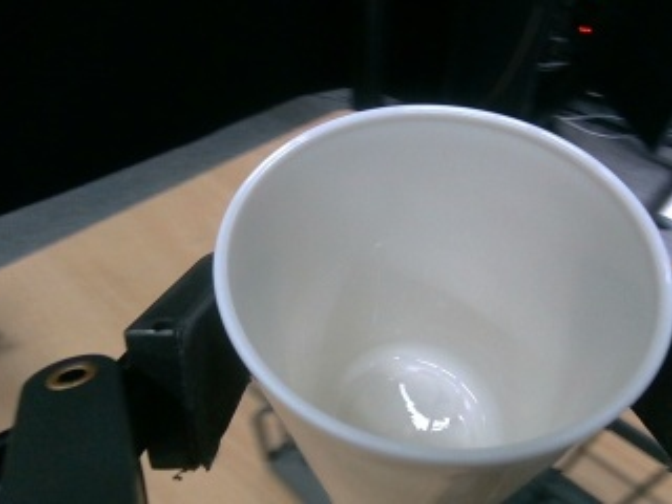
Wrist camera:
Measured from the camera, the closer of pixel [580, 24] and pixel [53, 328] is pixel [53, 328].
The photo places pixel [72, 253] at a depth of 404 mm.
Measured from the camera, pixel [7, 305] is 364 mm away.
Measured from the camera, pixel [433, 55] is 1438 mm away.
